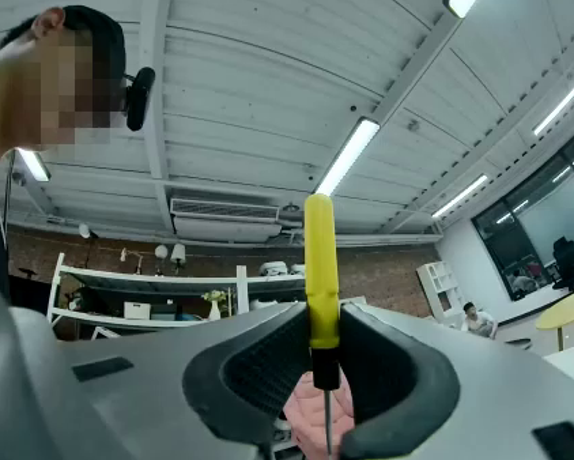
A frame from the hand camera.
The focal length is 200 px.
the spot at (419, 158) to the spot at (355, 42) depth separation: 1.2 meters
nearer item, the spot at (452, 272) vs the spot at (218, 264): The spot at (218, 264)
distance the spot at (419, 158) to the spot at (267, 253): 2.7 meters
